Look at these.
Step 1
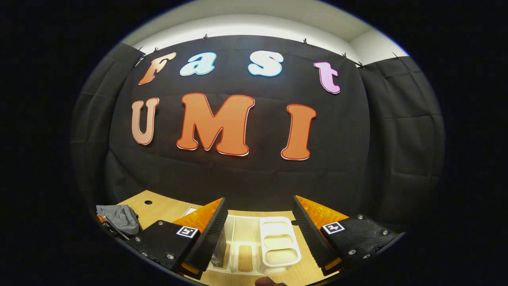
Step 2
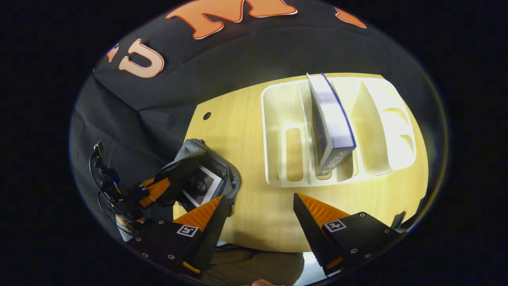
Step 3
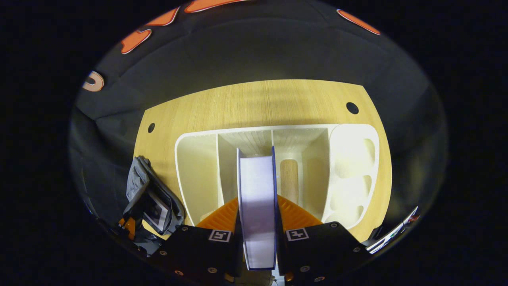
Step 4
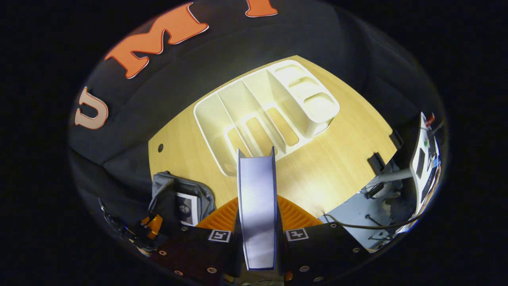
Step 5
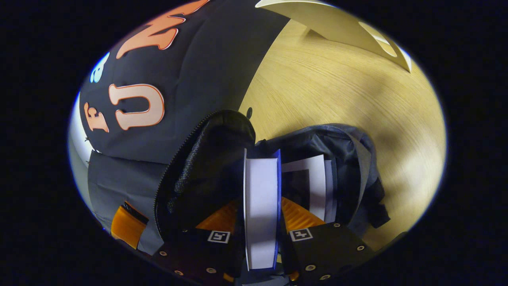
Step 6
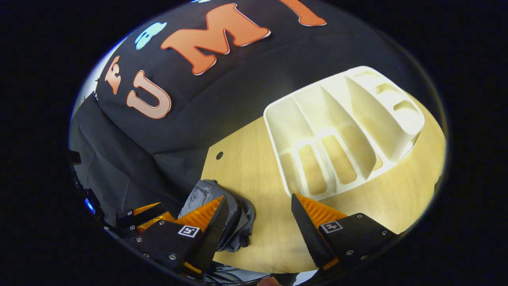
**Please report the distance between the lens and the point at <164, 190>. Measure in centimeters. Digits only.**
80.0

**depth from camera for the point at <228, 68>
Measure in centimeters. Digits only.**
40.5

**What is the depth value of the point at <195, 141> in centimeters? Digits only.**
74.6

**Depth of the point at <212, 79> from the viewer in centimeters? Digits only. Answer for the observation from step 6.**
43.9

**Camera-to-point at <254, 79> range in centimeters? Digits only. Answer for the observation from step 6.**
46.5

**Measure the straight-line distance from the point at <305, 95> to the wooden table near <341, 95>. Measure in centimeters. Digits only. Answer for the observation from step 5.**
9.6

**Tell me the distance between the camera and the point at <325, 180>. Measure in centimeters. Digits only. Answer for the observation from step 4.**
33.4

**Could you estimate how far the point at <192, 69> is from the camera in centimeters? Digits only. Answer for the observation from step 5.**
36.9

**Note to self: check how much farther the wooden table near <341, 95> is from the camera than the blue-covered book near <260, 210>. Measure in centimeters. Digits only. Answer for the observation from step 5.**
6.5

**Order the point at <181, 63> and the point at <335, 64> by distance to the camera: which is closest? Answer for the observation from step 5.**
point at <335, 64>

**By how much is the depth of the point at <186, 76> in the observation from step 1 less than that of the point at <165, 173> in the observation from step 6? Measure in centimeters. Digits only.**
27.6

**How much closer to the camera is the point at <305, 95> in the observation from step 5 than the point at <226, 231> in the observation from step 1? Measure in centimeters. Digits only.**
8.7

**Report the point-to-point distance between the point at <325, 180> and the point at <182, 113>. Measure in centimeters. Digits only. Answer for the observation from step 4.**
76.6

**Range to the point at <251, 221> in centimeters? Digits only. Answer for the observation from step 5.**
10.4

